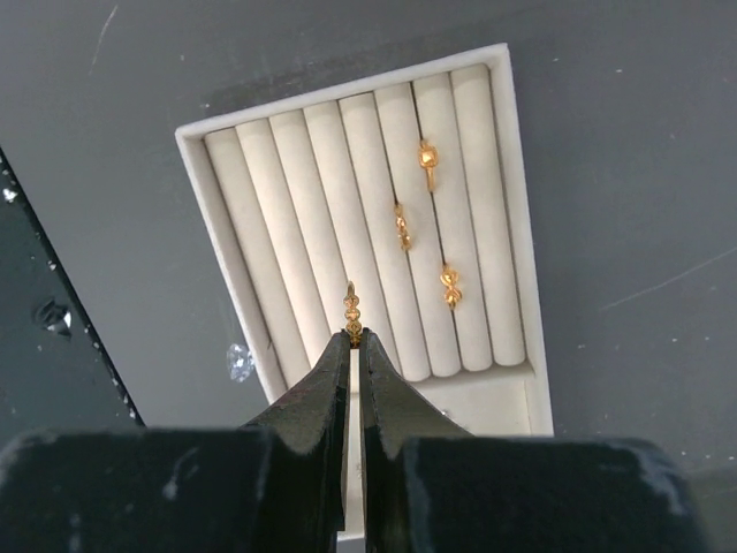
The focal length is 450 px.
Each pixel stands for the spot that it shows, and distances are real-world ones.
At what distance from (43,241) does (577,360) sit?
284 mm

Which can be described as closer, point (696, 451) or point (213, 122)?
point (213, 122)

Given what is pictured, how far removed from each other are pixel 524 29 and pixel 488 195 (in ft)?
0.228

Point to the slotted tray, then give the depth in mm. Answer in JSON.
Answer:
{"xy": [219, 144], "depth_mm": 192}

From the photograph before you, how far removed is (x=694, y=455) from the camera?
0.260 metres

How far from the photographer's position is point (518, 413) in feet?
0.802

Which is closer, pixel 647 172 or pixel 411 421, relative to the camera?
pixel 411 421

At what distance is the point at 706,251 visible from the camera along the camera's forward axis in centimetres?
21.7

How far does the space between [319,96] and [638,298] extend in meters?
0.183

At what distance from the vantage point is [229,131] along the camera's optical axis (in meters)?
0.190

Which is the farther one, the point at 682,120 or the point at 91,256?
the point at 91,256

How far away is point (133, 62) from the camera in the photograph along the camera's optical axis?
0.642 feet

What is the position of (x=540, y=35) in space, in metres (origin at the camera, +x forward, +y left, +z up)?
(0.187, -0.072, 0.102)

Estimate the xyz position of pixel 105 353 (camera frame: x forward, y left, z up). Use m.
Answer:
(0.248, 0.146, -0.040)

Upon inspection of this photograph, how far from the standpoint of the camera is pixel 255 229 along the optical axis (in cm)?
20.6

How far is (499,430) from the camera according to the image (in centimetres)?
25.1

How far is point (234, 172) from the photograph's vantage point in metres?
0.197

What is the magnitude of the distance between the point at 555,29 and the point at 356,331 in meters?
0.152
